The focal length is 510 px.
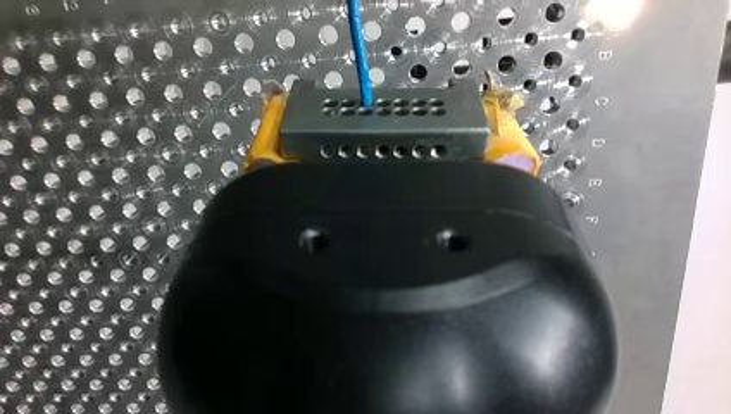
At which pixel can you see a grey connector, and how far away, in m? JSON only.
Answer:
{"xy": [385, 137], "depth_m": 0.116}

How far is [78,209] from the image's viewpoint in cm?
28.9

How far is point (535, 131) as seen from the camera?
249 millimetres

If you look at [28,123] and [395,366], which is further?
[28,123]

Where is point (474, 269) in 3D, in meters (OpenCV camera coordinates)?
(0.015, 0.008, 0.072)

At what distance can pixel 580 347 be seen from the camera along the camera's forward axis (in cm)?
7.5

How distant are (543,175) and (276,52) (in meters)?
0.143

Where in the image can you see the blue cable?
(362, 52)

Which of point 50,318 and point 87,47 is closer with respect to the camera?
point 87,47

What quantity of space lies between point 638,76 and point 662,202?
0.214ft

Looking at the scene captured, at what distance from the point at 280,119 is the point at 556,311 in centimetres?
8.3

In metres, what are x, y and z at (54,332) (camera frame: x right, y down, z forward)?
(-0.195, 0.075, 0.325)

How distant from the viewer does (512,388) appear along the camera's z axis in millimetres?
70

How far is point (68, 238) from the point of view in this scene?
29.7 centimetres

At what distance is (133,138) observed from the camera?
0.882 feet

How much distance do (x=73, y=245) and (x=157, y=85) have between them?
0.374 ft

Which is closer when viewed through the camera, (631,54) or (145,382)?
(631,54)

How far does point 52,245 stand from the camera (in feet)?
0.983

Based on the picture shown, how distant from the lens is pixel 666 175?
251 mm
